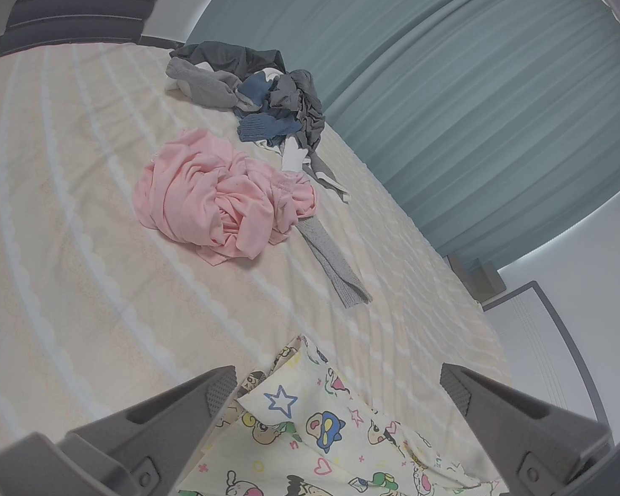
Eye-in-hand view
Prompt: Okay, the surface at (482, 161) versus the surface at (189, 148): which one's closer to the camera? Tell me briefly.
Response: Looks like the surface at (189, 148).

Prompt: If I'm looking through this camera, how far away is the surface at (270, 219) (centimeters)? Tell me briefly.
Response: Maybe 27.1 cm.

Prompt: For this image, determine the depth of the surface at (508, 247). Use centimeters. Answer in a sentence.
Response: The depth is 127.6 cm.

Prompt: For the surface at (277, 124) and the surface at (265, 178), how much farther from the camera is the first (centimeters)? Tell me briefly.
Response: 22.1 cm.

